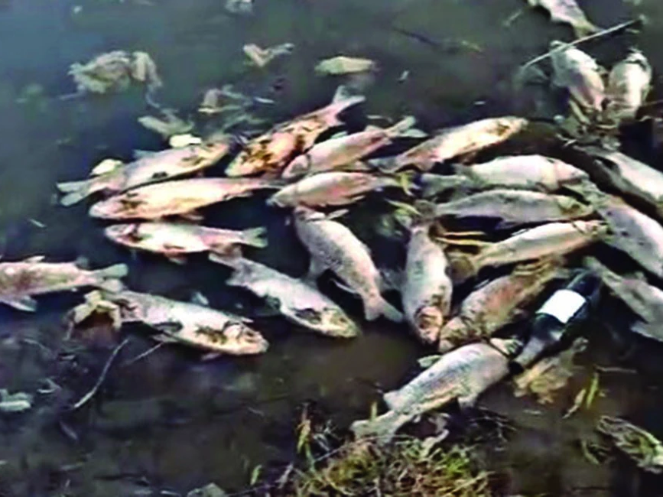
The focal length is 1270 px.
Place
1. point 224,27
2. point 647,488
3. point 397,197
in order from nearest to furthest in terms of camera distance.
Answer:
point 647,488 < point 397,197 < point 224,27

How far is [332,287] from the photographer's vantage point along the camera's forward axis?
13.1ft

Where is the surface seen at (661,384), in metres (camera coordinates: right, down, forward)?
(0.94, 0.39, 3.62)

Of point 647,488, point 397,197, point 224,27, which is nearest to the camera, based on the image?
point 647,488

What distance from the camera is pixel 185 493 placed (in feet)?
11.4

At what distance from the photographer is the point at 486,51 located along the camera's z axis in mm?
4921

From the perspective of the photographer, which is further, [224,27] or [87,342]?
[224,27]

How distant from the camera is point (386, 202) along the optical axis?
4250 mm

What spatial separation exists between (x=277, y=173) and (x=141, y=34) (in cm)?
120

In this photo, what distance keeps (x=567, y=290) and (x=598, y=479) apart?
0.66 meters

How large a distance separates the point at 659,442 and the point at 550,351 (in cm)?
42

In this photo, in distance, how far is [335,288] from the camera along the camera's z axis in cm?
398

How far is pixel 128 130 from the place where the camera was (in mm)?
4740

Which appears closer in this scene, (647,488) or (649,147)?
(647,488)

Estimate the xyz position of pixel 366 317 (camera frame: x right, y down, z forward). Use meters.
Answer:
(0.11, 0.21, 3.87)

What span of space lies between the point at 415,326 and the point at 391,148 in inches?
36.1

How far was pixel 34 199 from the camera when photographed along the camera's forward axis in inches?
176

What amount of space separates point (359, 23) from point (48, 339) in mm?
1954

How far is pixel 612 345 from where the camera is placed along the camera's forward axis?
375cm

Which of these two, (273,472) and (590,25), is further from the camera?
(590,25)

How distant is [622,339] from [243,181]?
1.40 metres

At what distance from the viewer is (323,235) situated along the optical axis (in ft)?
13.4

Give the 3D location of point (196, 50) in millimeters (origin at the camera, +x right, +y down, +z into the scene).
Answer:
(-542, -795, 5103)
